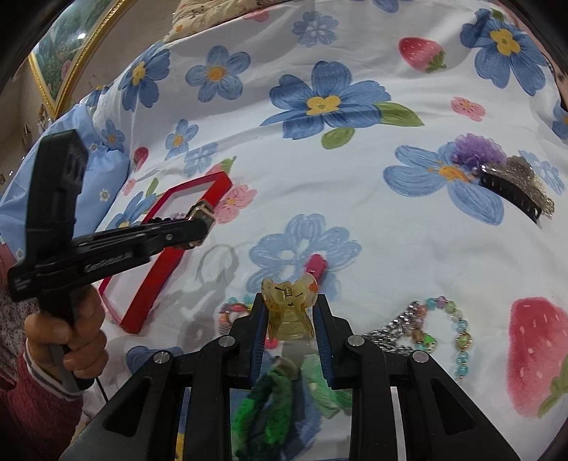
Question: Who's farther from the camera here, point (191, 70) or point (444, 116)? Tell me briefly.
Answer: Point (191, 70), I'd say.

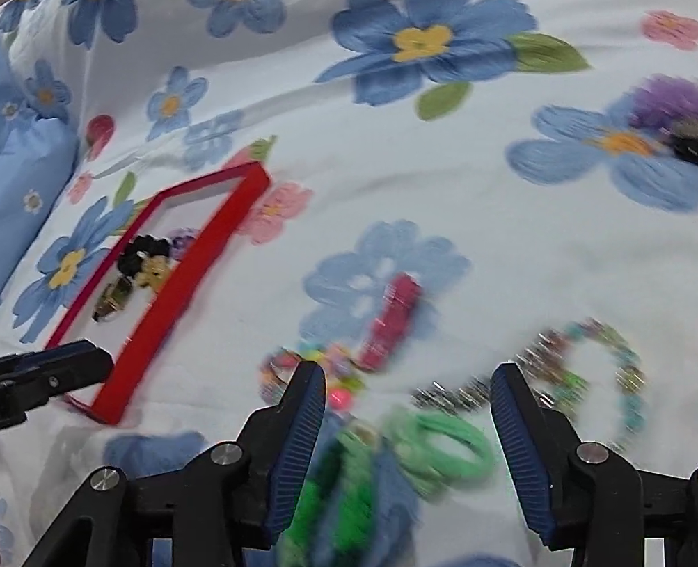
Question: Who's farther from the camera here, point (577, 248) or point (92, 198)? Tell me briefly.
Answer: Point (92, 198), I'd say.

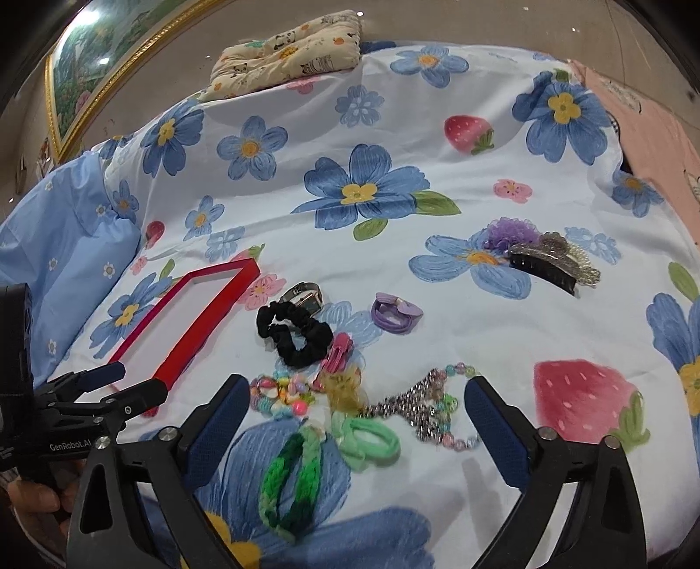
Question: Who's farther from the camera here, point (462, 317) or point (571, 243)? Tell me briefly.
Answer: Point (571, 243), I'd say.

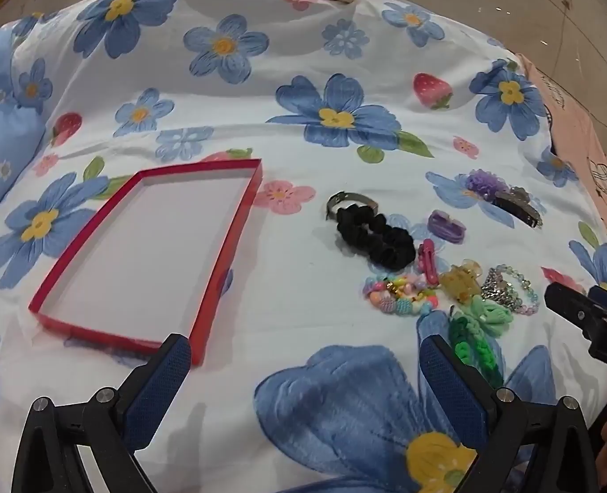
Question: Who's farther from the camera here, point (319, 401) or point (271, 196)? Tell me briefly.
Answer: Point (271, 196), I'd say.

